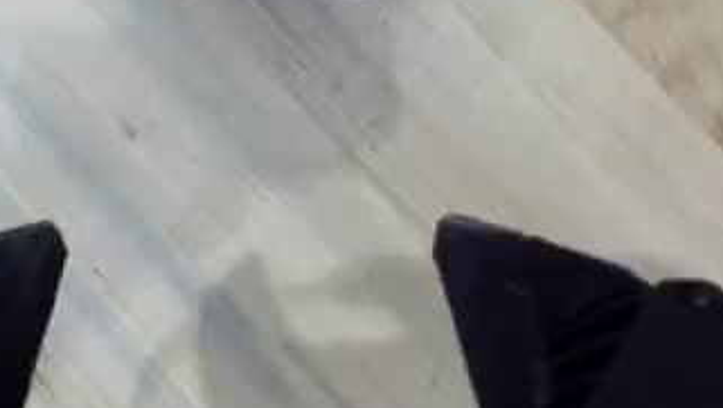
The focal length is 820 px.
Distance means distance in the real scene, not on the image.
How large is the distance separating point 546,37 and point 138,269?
0.239m

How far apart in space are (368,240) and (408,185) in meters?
0.034

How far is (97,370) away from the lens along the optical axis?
423 millimetres

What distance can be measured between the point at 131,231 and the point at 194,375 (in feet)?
0.270

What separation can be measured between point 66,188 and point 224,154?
87mm

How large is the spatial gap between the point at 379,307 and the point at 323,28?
5.76 inches

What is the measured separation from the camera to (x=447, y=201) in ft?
1.398

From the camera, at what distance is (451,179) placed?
1.399 feet

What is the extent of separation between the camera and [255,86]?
0.425 m

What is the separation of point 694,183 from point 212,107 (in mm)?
241

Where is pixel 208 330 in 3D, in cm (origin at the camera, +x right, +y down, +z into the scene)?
(-8.0, 6.6, 42.4)

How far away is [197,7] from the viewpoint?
16.70 inches

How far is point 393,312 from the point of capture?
42.6cm

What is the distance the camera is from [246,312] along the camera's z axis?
0.424m

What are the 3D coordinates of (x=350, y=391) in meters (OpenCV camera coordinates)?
(-0.007, 0.095, 0.425)

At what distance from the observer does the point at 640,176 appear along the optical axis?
428 millimetres

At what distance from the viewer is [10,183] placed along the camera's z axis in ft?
1.384

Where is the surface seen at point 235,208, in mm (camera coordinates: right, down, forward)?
(-66, 2, 424)
